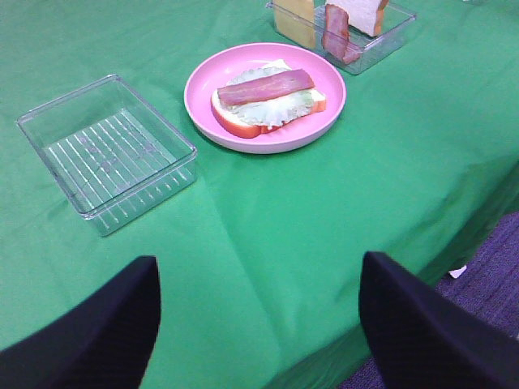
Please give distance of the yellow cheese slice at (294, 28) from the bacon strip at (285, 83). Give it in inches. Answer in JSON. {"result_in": 6.0}
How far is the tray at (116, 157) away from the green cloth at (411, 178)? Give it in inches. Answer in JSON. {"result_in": 13.8}
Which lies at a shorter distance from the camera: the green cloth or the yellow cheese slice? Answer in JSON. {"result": "green cloth"}
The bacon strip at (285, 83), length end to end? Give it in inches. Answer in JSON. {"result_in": 4.9}
